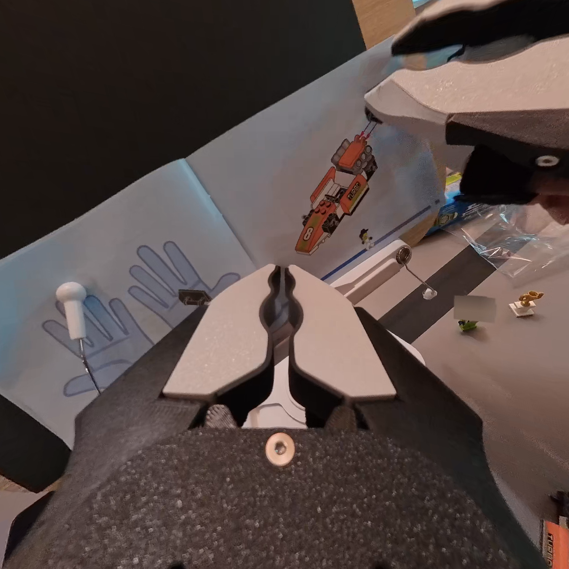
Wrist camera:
Between point x=490, y=229 and point x=281, y=122, which is further from where the shot was taken?
That would be point x=490, y=229.
What's the depth of the booklet at x=277, y=190 in this frame?
I'd estimate 0.13m.
Give me the range from the camera to point x=561, y=554.
0.16m or so.
depth check: point x=343, y=310 vs point x=49, y=397, which is farther
Point x=49, y=397 is more distant.
From this vantage point, how far off is point x=174, y=141?
It's 0.11m away.
